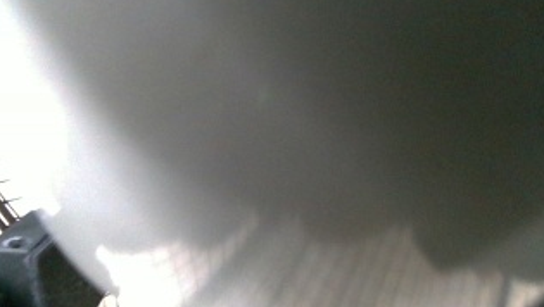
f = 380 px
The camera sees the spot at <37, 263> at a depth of 0.065 metres.
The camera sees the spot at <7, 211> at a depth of 0.172 metres.
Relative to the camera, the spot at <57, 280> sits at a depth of 0.070 metres.
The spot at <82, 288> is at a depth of 0.076 metres.
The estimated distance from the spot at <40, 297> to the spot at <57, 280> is 0.004 metres.
